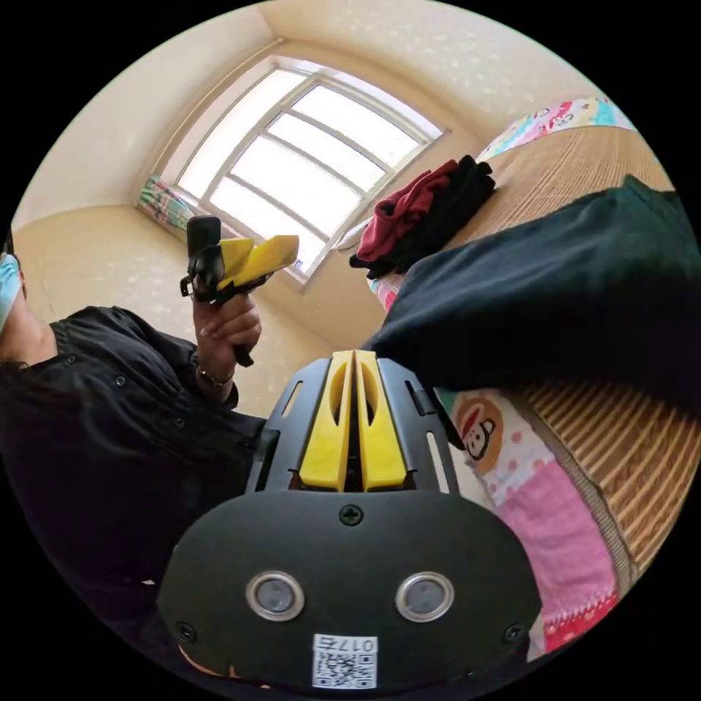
### What distance is the surface at (383, 256) from the camera at?
[A] 1.765 m
[B] 0.493 m
[C] 0.933 m
B

### Which of the surface at (390, 217) or the surface at (362, 280) is the shorter distance from the camera?
[A] the surface at (390, 217)
[B] the surface at (362, 280)
A

### What distance is the surface at (390, 205) from the camera at?
[A] 0.392 m
[B] 0.243 m
[C] 0.093 m
[D] 0.150 m
A

